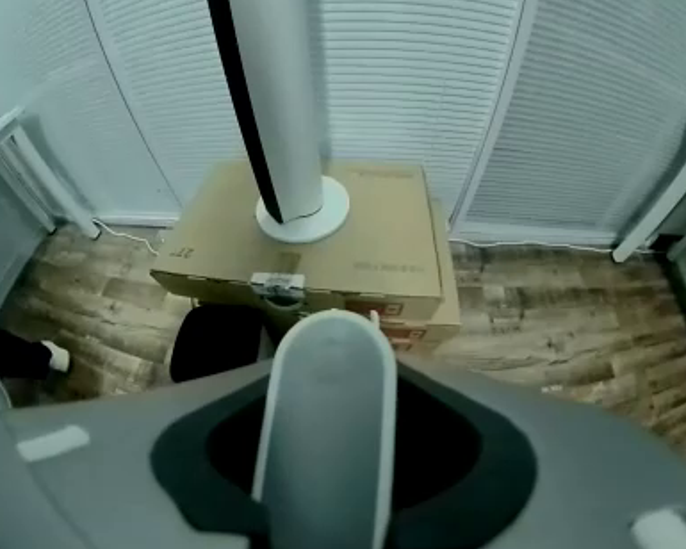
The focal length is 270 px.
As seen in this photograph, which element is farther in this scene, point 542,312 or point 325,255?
point 542,312

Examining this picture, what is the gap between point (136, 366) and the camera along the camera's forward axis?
83.7cm

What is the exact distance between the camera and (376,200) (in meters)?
0.686

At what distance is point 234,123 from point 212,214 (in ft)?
0.954

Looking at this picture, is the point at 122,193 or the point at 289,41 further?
the point at 122,193

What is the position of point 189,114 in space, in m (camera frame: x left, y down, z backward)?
(0.478, -0.472, -0.663)

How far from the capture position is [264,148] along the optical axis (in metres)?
0.450

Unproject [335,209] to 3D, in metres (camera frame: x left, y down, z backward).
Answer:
(0.018, -0.162, -0.656)

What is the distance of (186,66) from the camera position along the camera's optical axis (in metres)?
0.532

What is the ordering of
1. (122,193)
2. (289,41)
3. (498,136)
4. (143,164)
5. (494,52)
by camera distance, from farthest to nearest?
(122,193)
(143,164)
(498,136)
(494,52)
(289,41)

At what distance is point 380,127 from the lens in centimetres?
67.6

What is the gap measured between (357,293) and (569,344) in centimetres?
86.9

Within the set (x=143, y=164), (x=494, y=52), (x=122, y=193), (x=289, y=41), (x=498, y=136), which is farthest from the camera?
(x=122, y=193)

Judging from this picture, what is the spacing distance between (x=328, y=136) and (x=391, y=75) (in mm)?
250

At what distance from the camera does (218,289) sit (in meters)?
0.613

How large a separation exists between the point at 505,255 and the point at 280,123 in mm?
1011

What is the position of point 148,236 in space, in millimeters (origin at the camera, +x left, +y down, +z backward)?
(931, -152, -1118)

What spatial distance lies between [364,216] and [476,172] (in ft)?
1.427

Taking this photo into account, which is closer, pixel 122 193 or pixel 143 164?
pixel 143 164

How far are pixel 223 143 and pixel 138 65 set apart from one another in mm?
362

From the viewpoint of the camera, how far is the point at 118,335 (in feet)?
2.910

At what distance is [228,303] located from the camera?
67.2cm

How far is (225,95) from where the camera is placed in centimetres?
61.1
